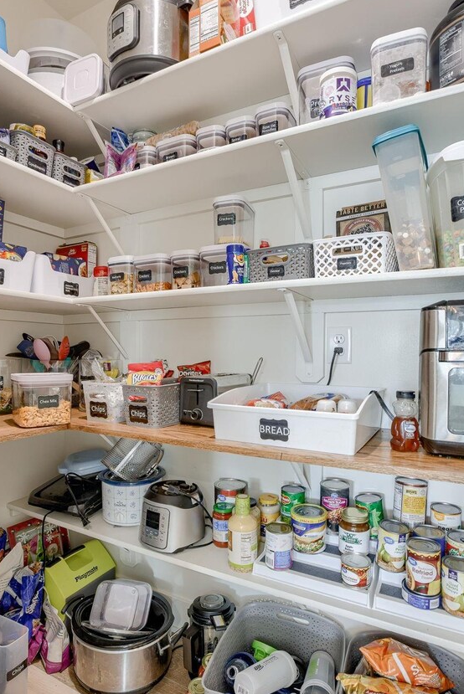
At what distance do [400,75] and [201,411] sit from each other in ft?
3.48

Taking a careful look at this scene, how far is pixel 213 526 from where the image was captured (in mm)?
1371

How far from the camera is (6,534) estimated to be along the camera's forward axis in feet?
5.23

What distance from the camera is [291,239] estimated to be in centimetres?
142

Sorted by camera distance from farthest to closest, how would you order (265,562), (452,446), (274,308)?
(274,308) → (265,562) → (452,446)

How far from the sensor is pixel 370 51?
109 cm

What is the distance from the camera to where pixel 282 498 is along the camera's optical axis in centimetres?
131

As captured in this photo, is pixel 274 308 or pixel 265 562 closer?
pixel 265 562

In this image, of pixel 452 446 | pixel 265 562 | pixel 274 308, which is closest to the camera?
pixel 452 446

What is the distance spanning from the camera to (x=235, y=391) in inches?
46.8

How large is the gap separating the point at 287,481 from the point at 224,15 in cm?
158

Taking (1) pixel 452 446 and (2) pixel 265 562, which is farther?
(2) pixel 265 562

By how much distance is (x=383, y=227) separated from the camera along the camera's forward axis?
1117 mm

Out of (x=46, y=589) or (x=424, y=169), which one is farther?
(x=46, y=589)

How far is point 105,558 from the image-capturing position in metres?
1.76

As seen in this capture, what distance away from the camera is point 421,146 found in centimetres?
95

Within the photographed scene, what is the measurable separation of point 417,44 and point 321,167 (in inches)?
15.9

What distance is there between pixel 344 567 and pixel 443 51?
1336 millimetres

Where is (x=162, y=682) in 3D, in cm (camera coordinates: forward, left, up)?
(139, 26, -124)

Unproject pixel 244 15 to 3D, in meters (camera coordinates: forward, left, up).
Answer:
(1.23, -0.04, 1.02)

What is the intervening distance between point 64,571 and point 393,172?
1.84m

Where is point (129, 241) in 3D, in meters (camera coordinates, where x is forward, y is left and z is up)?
(1.77, 0.47, 0.48)

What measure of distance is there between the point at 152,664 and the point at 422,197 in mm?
1700
